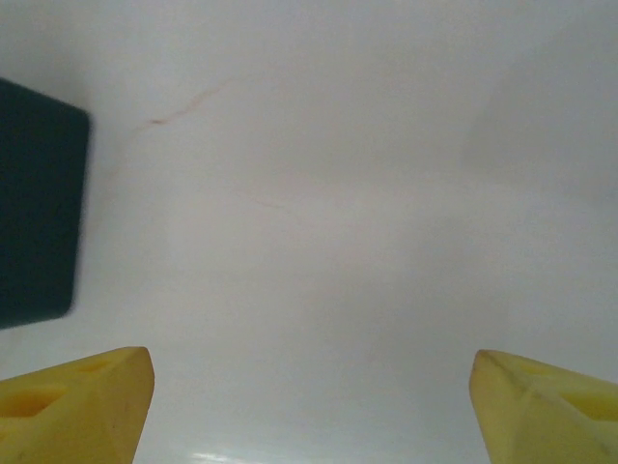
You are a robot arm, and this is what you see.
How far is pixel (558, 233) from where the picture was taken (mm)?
148

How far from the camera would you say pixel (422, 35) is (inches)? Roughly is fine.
7

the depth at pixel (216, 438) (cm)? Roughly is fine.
19

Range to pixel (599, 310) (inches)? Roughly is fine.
6

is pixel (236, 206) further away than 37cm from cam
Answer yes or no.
No.

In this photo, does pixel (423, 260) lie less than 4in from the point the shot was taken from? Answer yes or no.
No.

